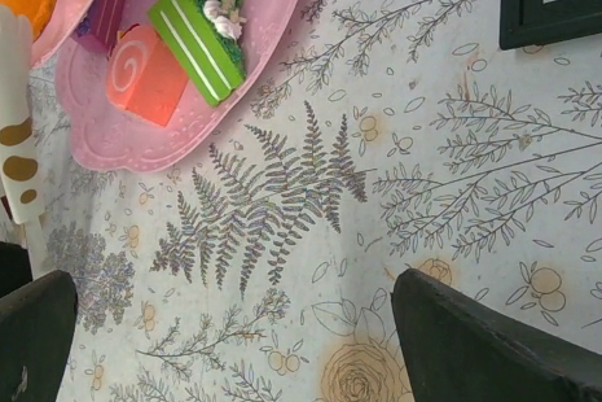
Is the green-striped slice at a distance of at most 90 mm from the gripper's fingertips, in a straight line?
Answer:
No
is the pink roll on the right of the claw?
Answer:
No
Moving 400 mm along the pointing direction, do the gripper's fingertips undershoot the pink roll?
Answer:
No
